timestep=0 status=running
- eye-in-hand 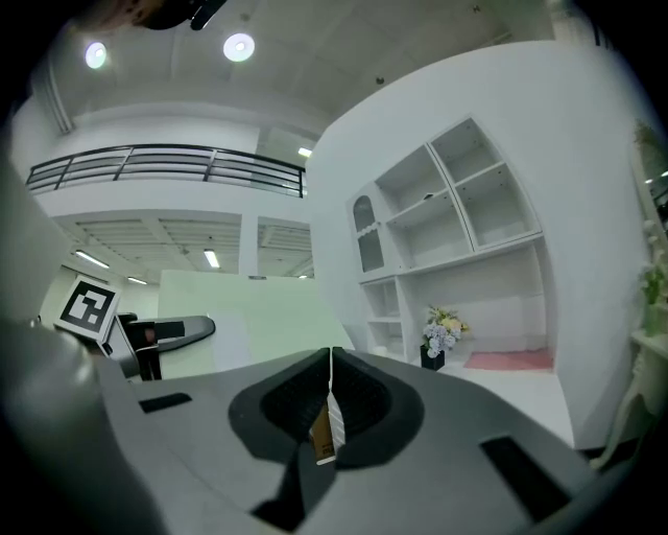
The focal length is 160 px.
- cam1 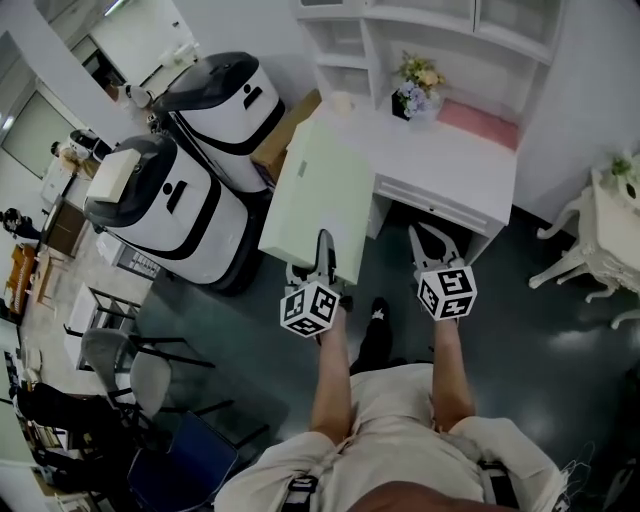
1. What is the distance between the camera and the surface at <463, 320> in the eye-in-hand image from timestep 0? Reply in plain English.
From where the picture was taken, the surface at <463, 320> in the eye-in-hand image from timestep 0 is about 0.70 m away.
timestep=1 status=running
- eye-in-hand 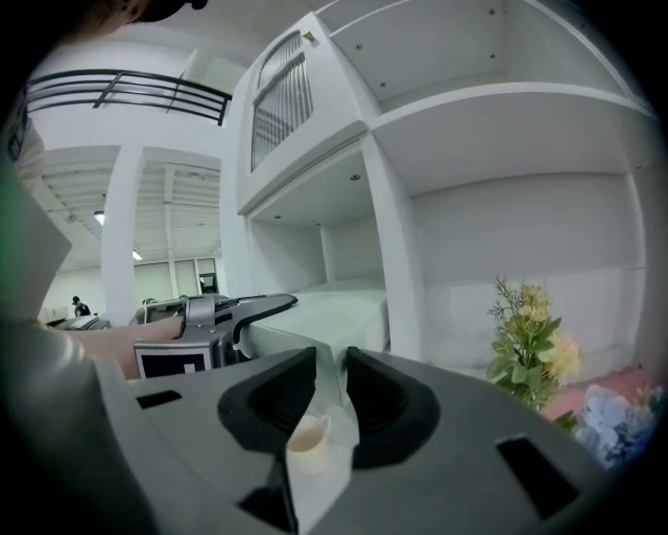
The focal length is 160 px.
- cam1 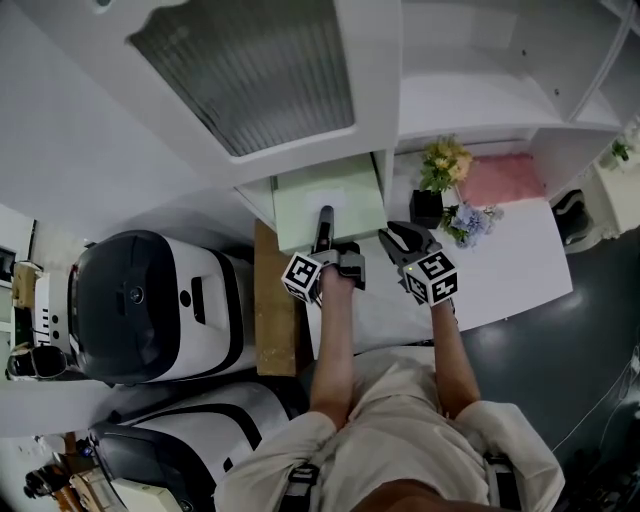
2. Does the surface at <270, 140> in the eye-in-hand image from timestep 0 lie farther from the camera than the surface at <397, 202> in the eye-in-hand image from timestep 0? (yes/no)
yes
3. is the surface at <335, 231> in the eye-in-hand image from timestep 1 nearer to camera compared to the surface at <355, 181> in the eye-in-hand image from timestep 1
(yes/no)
no
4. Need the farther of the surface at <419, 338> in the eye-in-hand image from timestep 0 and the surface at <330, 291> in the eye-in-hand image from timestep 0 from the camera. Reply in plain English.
Between the surface at <419, 338> in the eye-in-hand image from timestep 0 and the surface at <330, 291> in the eye-in-hand image from timestep 0, the greater distance from the camera belongs to the surface at <330, 291> in the eye-in-hand image from timestep 0.
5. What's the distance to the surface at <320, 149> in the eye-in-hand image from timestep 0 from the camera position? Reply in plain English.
The scene depth at the surface at <320, 149> in the eye-in-hand image from timestep 0 is 2.12 m.
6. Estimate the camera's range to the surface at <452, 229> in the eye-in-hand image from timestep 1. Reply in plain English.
The scene depth at the surface at <452, 229> in the eye-in-hand image from timestep 1 is 0.29 m.
